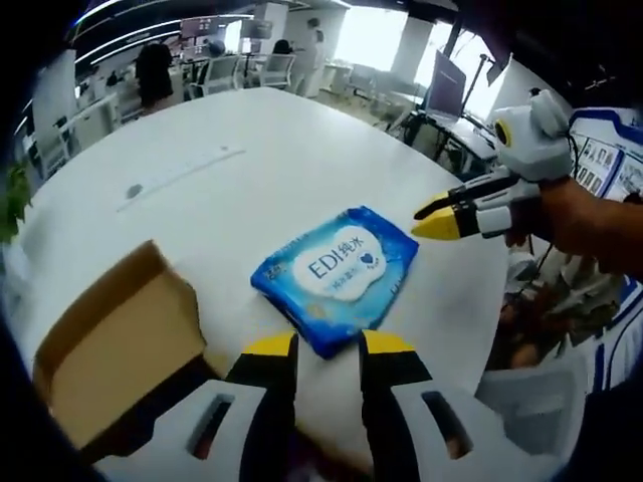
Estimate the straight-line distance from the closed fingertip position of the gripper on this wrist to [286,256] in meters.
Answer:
0.101

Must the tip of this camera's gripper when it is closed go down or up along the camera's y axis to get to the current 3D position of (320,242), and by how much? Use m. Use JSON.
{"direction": "up", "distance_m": 0.047}

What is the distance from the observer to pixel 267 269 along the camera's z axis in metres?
0.196

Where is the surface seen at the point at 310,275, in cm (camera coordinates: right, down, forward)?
(-1.8, 3.5, 20.2)

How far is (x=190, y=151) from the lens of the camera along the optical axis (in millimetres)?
363

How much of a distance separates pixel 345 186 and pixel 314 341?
0.278m

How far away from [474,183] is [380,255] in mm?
136

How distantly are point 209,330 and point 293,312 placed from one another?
96mm

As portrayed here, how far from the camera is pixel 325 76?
11.554 ft

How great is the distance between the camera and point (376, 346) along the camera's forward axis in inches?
3.60

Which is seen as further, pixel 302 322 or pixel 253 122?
pixel 253 122

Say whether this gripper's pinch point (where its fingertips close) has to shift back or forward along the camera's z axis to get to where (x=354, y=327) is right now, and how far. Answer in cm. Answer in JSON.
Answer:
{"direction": "forward", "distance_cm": 5.5}

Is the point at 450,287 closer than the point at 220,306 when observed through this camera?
No

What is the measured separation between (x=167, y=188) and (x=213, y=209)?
0.400 ft

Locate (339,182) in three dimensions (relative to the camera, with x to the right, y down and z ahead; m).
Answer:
(0.017, -0.103, 0.373)

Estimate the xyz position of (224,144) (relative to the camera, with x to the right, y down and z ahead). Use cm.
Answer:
(-23.3, -21.2, 39.8)

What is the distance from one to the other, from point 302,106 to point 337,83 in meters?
4.240

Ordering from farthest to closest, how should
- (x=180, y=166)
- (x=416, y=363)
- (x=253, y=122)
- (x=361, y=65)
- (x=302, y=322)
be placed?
1. (x=361, y=65)
2. (x=253, y=122)
3. (x=180, y=166)
4. (x=302, y=322)
5. (x=416, y=363)

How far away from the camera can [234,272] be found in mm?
224

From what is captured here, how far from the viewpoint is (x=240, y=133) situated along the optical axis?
44.1 cm

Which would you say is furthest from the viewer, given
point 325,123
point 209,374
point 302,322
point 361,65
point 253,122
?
point 361,65

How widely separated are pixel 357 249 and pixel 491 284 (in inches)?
10.89

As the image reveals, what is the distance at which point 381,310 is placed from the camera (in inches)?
7.81

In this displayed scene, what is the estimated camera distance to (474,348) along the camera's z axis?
213mm

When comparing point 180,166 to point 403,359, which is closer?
point 403,359

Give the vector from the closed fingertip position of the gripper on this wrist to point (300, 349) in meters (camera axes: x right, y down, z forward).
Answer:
(-0.025, 0.058, 0.062)

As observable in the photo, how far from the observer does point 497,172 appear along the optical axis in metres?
0.169
